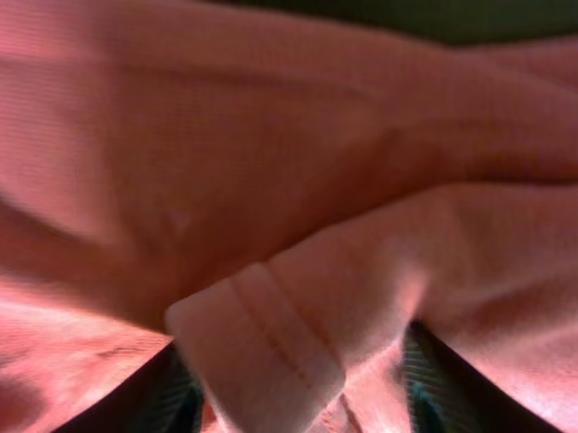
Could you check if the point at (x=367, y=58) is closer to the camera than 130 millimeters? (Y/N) Y
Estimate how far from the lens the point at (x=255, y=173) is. 82 millimeters
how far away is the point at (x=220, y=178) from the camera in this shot 82 millimeters
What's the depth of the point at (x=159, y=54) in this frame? 71 millimeters
